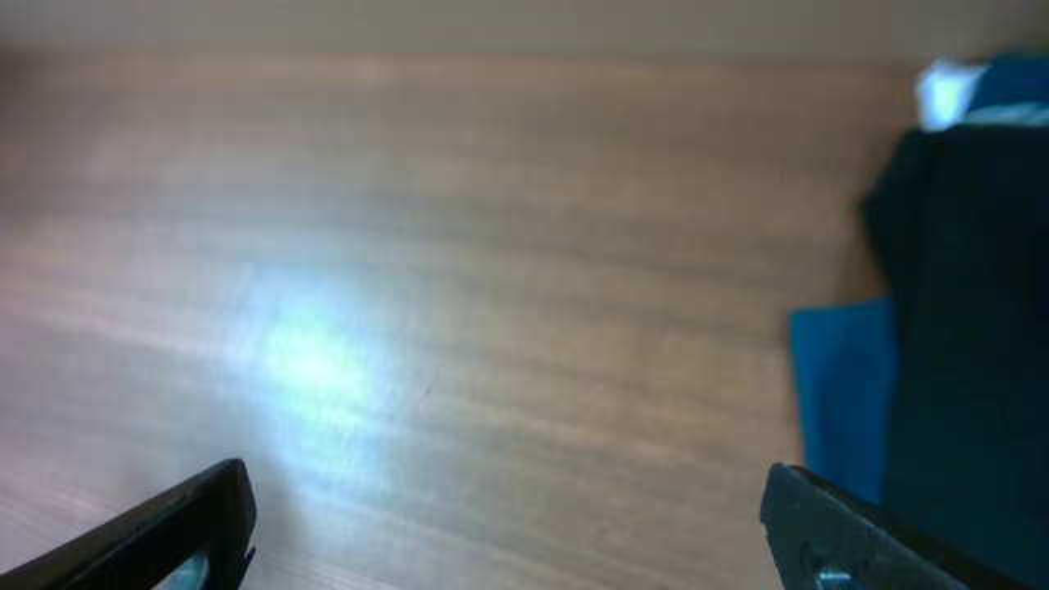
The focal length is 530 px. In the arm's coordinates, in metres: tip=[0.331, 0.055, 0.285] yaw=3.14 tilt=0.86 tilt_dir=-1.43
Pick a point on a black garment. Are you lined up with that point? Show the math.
Black garment: pixel (956, 207)
Spot straight below the gripper: (592, 520)
Offset right in the picture ≈ 0.269 m
Offset up in the picture ≈ 0.205 m
Picture right, in the arm's axes = (cos(yaw), sin(yaw)) = (cos(3.14), sin(3.14)) = (-1.000, 0.002)
Picture up, in the arm's axes = (-sin(yaw), cos(yaw)) = (-0.002, -1.000)
Move = offset right × picture right + offset up × picture up = 0.269 × (-1.000, 0.002) + 0.205 × (-0.002, -1.000) = (-0.269, -0.204) m
Target = tip + move = (0.331, 0.055) + (-0.269, -0.204) = (0.062, -0.149) m
Length of the move = √((-0.269)² + (-0.204)²) = 0.338 m
Lined up (within 0.02 m)? 0.338 ≥ 0.02, so no
